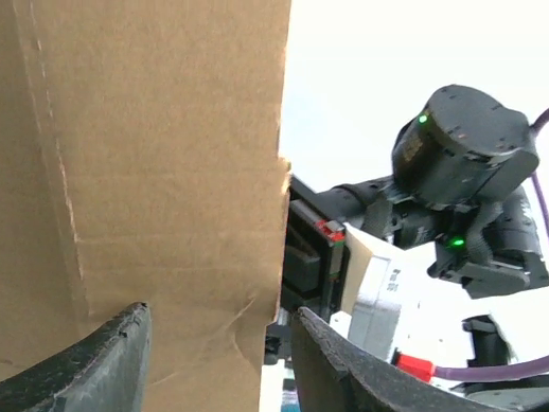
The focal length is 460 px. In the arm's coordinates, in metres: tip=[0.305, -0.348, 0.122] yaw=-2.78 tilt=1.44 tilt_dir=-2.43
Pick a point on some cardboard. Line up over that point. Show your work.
Cardboard: at (80, 115)
Where the gripper would land: (53, 298)
Offset right in the image ≈ -0.005 m, after correcting for the viewing angle (in raw pixels, the point is right of the landing spot)
Offset up in the image ≈ 0.063 m
Image right, in the arm's axes = (cos(yaw), sin(yaw)) = (cos(-2.78), sin(-2.78)) = (-0.935, -0.354)
Image up, in the arm's axes = (-sin(yaw), cos(yaw)) = (0.354, -0.935)
Move = offset right × image right + offset up × image up = -0.005 × (-0.935, -0.354) + 0.063 × (0.354, -0.935) = (0.027, -0.057) m
New position = tip + move = (0.305, -0.348) + (0.027, -0.057) = (0.332, -0.405) m
Length of the move = √(0.027² + (-0.057)²) = 0.063 m
Lined up to begin with (within 0.02 m)? 0.063 ≥ 0.02, so no
